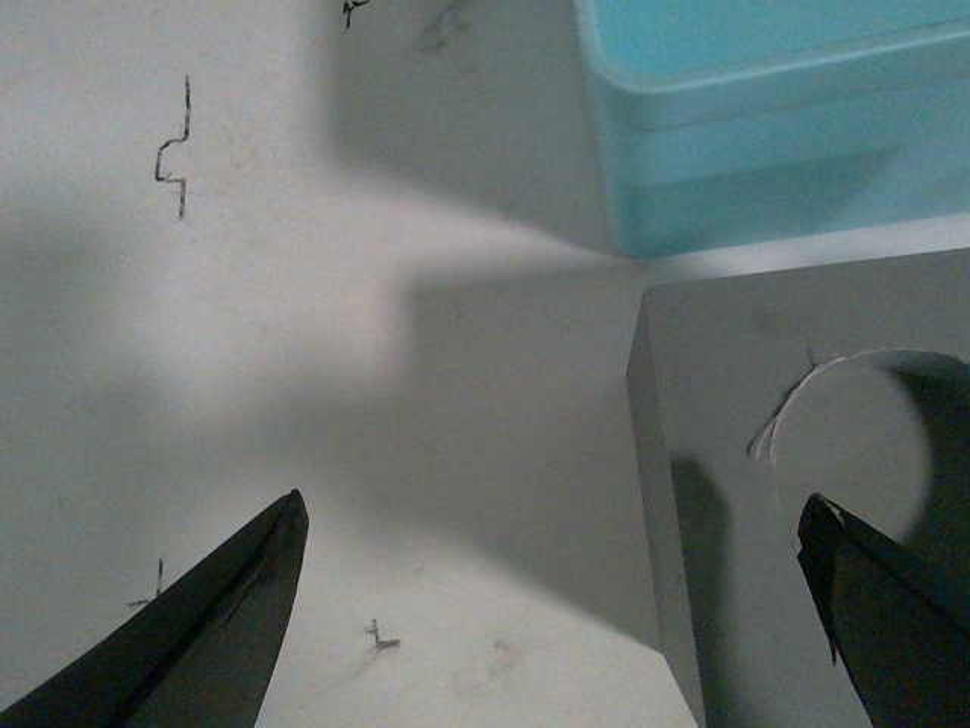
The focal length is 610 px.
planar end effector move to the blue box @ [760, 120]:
right by 5.3 cm, up by 5.1 cm
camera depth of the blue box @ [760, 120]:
13.3 cm
